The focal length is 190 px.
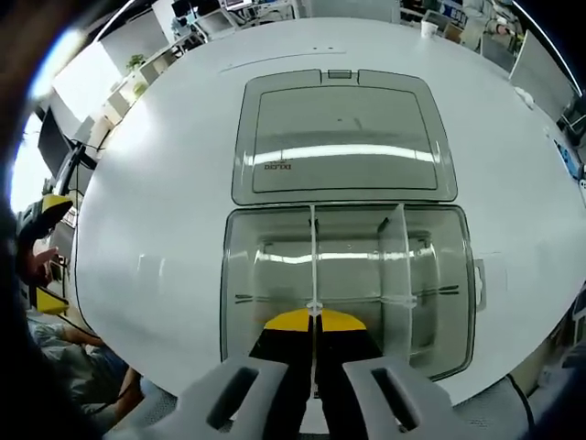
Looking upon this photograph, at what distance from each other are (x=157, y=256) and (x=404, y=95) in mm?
296

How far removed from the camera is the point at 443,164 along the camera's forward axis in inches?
4.59

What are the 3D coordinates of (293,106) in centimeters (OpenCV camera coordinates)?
(-1.0, -9.1, 13.3)

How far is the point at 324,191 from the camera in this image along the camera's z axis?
0.412 feet

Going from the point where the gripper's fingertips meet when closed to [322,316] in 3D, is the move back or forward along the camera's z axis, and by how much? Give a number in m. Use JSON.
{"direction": "back", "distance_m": 0.033}

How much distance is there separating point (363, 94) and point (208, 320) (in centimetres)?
23.4

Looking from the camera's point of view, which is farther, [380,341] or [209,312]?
[209,312]

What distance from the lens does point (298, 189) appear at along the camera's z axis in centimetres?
12.8

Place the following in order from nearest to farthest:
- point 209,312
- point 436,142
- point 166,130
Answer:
point 436,142 → point 209,312 → point 166,130

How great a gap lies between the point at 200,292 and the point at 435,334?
0.689ft

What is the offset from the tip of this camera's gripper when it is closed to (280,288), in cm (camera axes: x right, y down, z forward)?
(-3.2, -0.4, 1.6)

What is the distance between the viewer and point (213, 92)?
271 millimetres

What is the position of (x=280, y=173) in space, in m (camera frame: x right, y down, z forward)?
(-0.018, -0.034, 0.131)

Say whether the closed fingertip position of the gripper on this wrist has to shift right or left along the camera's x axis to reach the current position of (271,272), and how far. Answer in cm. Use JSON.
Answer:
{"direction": "left", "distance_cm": 3.9}

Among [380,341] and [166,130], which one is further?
[166,130]

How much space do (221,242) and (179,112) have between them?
306 mm

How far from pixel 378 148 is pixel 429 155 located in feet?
0.14

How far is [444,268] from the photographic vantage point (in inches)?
4.91

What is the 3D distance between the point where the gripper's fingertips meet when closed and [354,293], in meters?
0.03

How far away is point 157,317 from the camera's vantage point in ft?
0.47

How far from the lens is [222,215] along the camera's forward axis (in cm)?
17.3

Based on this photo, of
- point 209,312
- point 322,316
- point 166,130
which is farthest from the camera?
point 166,130

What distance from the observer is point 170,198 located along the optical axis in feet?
0.63

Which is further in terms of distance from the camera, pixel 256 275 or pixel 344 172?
pixel 256 275

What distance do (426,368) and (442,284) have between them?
0.07m

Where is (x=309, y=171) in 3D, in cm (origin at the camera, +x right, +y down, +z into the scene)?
(0.2, -3.4, 12.8)

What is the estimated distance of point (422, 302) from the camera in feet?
0.41
